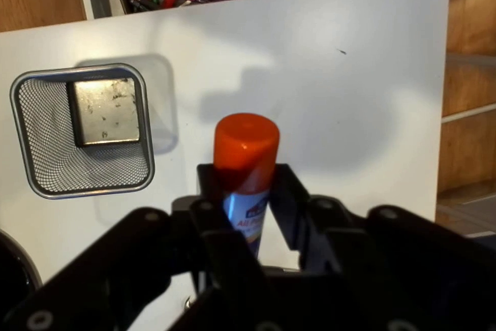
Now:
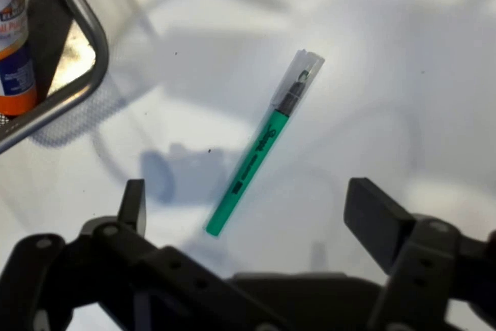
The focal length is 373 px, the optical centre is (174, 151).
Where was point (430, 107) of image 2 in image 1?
[345, 141]
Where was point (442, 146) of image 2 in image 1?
[355, 164]
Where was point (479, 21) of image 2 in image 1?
[371, 88]
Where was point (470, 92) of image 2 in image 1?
[369, 130]
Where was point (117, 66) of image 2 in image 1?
[152, 133]
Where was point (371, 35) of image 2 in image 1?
[304, 102]
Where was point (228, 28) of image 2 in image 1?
[216, 106]
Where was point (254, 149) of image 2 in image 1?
hidden
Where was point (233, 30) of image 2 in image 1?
[219, 106]
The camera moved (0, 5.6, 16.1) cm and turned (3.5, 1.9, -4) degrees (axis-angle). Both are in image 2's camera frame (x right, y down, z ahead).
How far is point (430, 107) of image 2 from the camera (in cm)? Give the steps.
In image 1: (345, 141)
Lens distortion: small
Without the rotation = (345, 141) rotated by (-3.5, -1.9, 4) degrees = (330, 175)
Disparity in x = 330 - 430 = -100 px
Pixels from centre = 330 - 174 = 156 px
Depth = (focal length · move right - pixels from centre · move ahead) / disparity = (373 · 0 - 156 · 16.1) / (-100) = (0 - 2511.6) / (-100) = -2511.6 / (-100) = 25.1 cm
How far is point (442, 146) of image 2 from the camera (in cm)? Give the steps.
In image 1: (355, 164)
Lens distortion: small
Without the rotation = (355, 164) rotated by (-3.5, -1.9, 4) degrees = (339, 199)
Disparity in x = 339 - 442 = -103 px
Pixels from centre = 339 - 174 = 165 px
Depth = (focal length · move right - pixels from centre · move ahead) / disparity = (373 · 0 - 165 · 16.1) / (-103) = (0 - 2656.5) / (-103) = -2656.5 / (-103) = 25.8 cm
